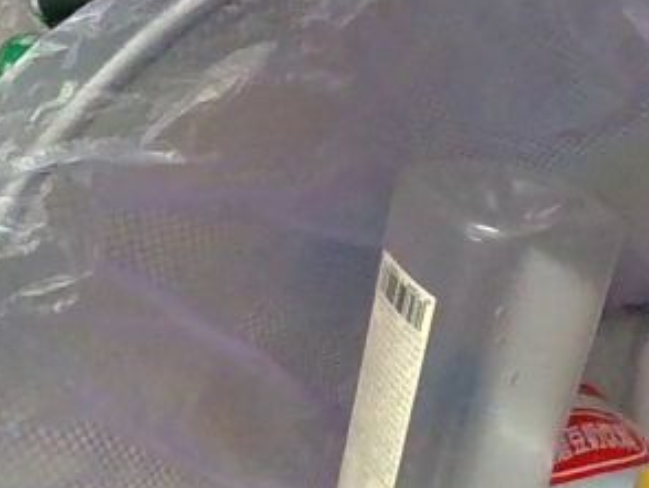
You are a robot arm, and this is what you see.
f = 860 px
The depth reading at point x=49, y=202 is 21.1 cm.
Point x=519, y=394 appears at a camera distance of 26.9 cm.
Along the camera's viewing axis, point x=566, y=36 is 20.3 cm out.
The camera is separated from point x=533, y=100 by 23.0 cm.
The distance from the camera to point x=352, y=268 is 29.1 cm.
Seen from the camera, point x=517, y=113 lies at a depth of 23.8 cm.
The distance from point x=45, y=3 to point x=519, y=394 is 43.5 cm.
